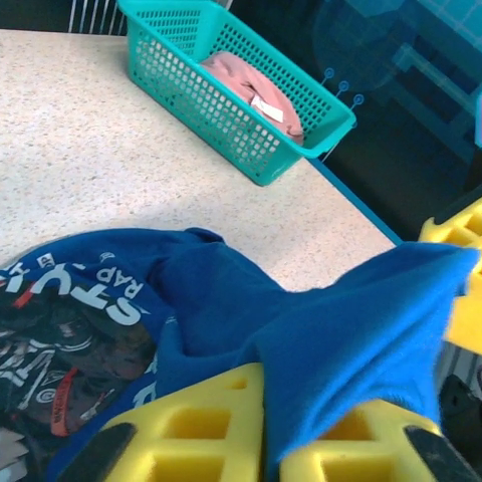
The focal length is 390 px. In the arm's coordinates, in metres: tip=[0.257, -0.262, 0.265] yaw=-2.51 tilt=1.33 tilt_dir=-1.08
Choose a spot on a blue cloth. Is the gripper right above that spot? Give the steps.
Blue cloth: at (351, 341)
Spot straight below the gripper: (269, 384)
Gap right in the image ≈ 0.004 m
Gap up in the image ≈ -0.002 m
Image right, in the arm's axes = (cos(yaw), sin(yaw)) = (cos(-2.51), sin(-2.51)) = (-0.807, -0.590)
Image up, in the arm's axes = (-sin(yaw), cos(yaw)) = (0.590, -0.807)
Move = gap right × image right + gap up × image up = 0.004 × (-0.807, -0.590) + (-0.002) × (0.590, -0.807) = (-0.004, -0.001) m
Goal = tip + move = (0.257, -0.262) + (-0.004, -0.001) = (0.253, -0.263) m
Length of the move = √((-0.004)² + (-0.001)²) = 0.004 m
Lined up (within 0.02 m)? 0.004 < 0.02, so yes
